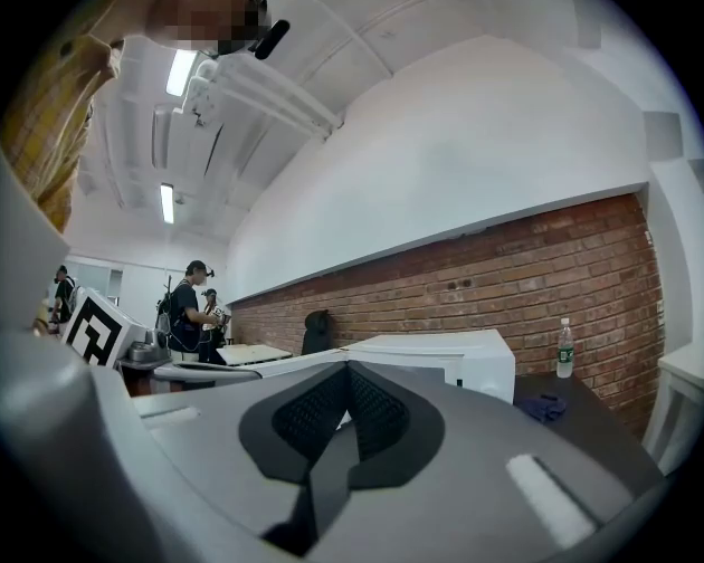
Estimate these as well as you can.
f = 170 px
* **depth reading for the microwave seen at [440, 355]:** 0.33 meters
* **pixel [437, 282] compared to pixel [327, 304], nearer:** pixel [437, 282]
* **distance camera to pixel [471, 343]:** 0.36 meters
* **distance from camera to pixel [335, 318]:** 1.23 meters
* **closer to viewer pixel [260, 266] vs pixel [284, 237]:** pixel [284, 237]
